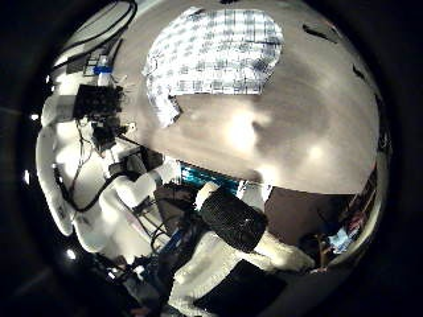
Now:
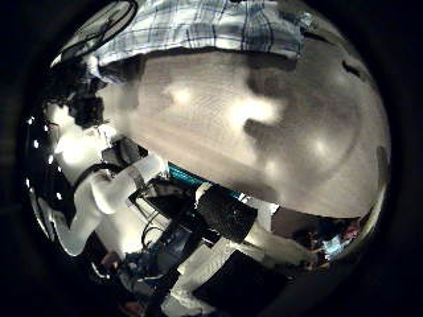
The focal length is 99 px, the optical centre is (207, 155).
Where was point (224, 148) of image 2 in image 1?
[224, 148]
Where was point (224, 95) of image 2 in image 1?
[222, 120]
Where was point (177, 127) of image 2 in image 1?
[195, 138]
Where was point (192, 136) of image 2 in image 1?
[205, 143]
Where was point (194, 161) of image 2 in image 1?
[206, 159]
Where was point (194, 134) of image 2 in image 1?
[206, 141]
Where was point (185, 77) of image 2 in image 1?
[201, 109]
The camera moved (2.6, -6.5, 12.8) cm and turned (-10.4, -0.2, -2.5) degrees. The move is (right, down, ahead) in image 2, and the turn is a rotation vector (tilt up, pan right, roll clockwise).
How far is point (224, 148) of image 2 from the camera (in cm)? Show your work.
Same point in image 1: (224, 148)
Lens distortion: small
With the camera's turn undone = (224, 148) rotated by (10.4, 0.2, 2.5) degrees = (226, 130)
Shift in y = 130 − 148 = -18 px
Pixels from centre = 130 − 155 = -25 px
Depth = (focal length × move down − pixels from centre × move ahead) ÷ shift = (99 × (-6.5) − (-25) × 12.8) ÷ (-18) = (-643.5 − (-320)) ÷ (-18) = -323.5 ÷ (-18) = 18.0 cm
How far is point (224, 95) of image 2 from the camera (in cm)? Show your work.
Same point in image 1: (222, 120)
Lens distortion: too large to triangulate
Depth ≈ 13.3 cm
